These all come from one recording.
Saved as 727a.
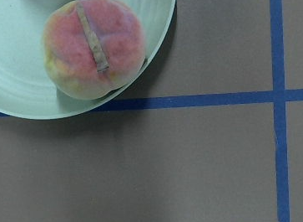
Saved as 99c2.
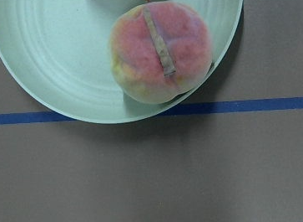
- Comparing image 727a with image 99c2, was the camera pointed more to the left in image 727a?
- No
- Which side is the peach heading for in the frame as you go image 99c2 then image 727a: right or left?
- Left
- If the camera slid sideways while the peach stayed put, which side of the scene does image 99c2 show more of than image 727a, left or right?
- Left
